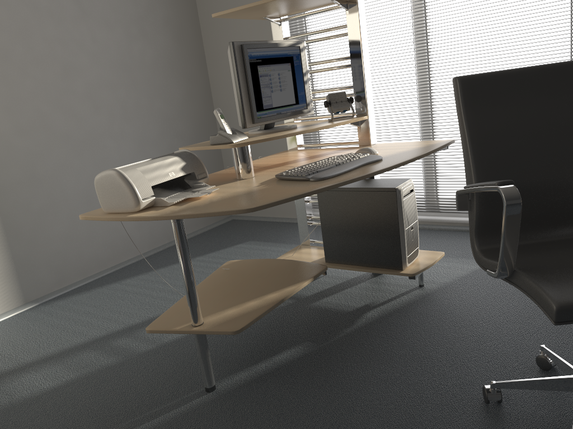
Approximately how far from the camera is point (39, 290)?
10.2 feet

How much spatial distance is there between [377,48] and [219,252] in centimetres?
181

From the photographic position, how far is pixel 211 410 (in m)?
1.79

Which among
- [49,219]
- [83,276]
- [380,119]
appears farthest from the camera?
[380,119]

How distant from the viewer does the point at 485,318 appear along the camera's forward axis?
217 cm

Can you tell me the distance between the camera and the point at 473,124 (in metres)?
1.56

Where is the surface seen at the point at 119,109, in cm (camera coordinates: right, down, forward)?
(-119, -75, 353)

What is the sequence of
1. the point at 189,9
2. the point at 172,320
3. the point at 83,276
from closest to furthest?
the point at 172,320
the point at 83,276
the point at 189,9

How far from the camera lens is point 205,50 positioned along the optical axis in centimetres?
419

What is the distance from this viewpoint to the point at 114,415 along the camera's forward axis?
6.05ft

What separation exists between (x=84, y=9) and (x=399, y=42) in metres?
2.13

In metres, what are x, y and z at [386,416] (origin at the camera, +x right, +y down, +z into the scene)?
(0.33, 0.67, 1.63)

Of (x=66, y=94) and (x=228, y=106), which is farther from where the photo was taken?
(x=228, y=106)

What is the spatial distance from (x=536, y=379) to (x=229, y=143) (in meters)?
1.42

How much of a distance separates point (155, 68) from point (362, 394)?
9.71ft

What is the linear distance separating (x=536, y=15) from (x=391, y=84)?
942 mm

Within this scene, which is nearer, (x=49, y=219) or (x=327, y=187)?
(x=327, y=187)

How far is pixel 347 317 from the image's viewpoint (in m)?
2.35

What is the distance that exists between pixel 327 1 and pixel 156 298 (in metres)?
1.87

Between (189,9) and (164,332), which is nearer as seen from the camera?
(164,332)

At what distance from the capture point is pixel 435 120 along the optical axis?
3.44 m

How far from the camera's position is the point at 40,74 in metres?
3.07

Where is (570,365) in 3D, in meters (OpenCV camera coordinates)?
(0.90, 0.48, 1.58)
